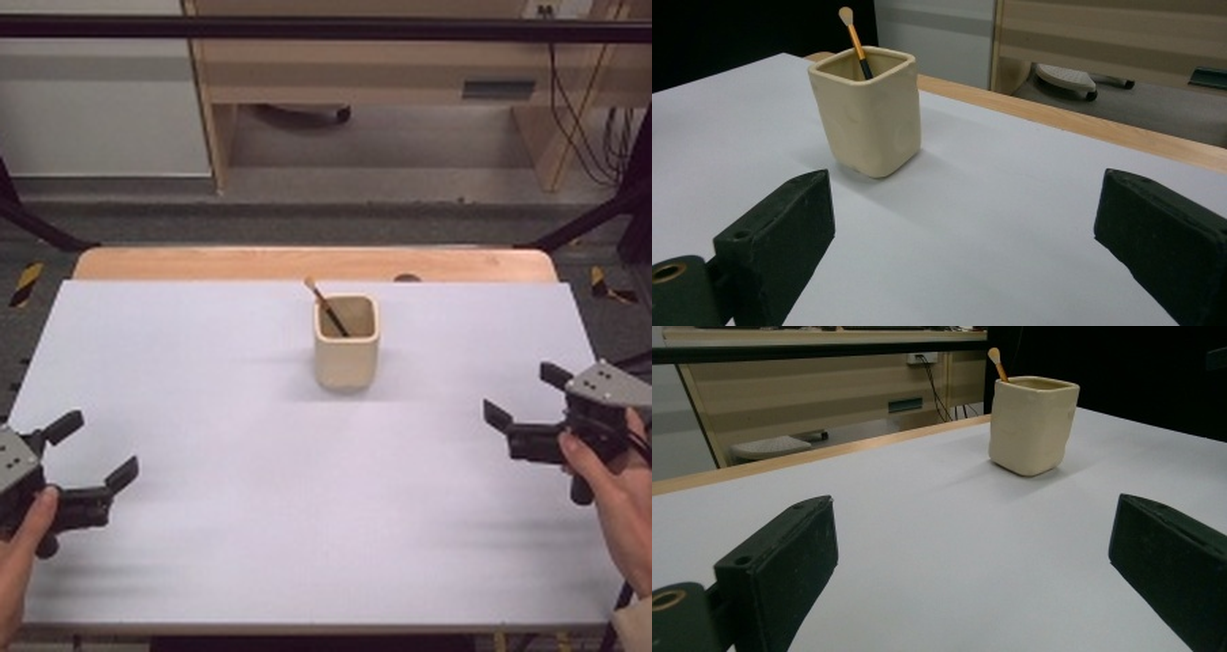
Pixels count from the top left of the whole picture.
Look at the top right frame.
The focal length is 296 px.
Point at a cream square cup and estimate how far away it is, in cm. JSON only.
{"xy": [868, 120], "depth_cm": 25.1}
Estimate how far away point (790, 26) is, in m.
1.290
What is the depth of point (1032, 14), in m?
1.278
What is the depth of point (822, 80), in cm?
25.2
